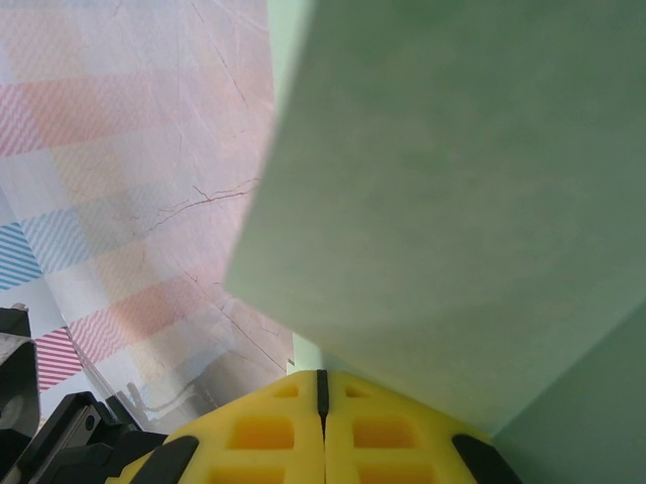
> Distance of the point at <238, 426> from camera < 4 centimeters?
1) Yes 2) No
2)
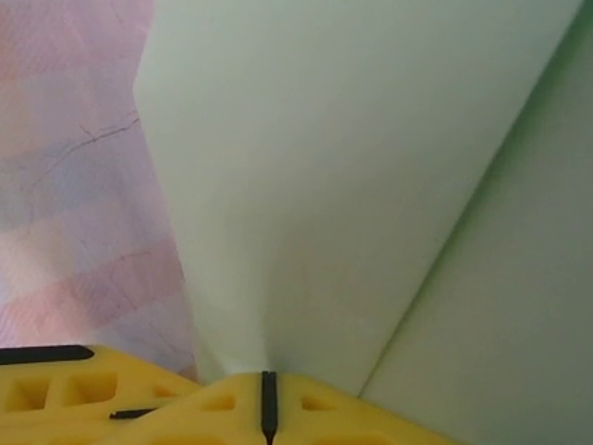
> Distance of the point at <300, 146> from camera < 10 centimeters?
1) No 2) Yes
2)
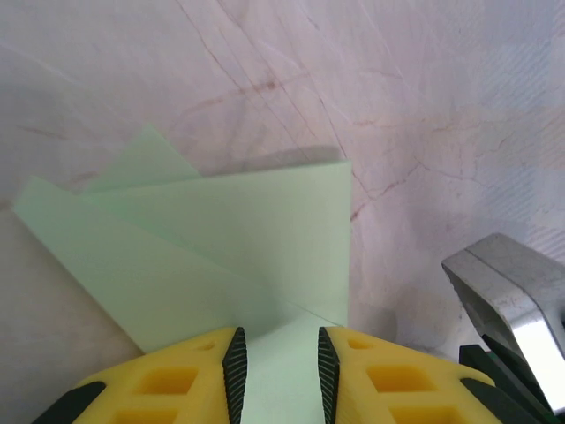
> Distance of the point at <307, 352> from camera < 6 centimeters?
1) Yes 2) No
2)
